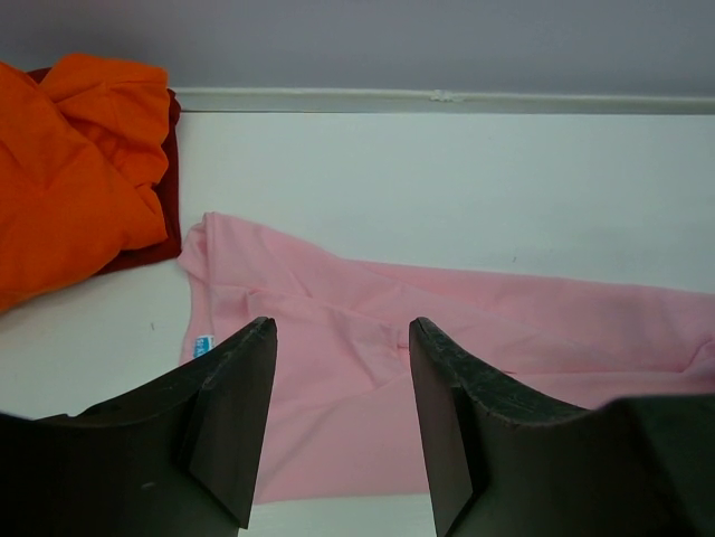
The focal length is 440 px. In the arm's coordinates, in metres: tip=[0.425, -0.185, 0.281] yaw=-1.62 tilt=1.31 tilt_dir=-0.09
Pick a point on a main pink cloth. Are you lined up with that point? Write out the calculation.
Main pink cloth: at (589, 344)
Where the gripper would land if lowered vertically: (320, 412)
Offset right in the image ≈ 0.266 m
Offset up in the image ≈ 0.065 m
Image right, in the arm's axes = (cos(yaw), sin(yaw)) = (cos(-1.62), sin(-1.62)) = (-0.049, -0.999)
Image up, in the arm's axes = (-sin(yaw), cos(yaw)) = (0.999, -0.049)
Move = offset right · image right + offset up · image up = 0.266 · (-0.049, -0.999) + 0.065 · (0.999, -0.049) = (0.052, -0.269) m
Goal = tip + move = (0.425, -0.185) + (0.052, -0.269) = (0.477, -0.454) m
Distance to move = √(0.052² + (-0.269)²) = 0.274 m
Lined up (within 0.02 m)? 0.274 ≥ 0.02, so no
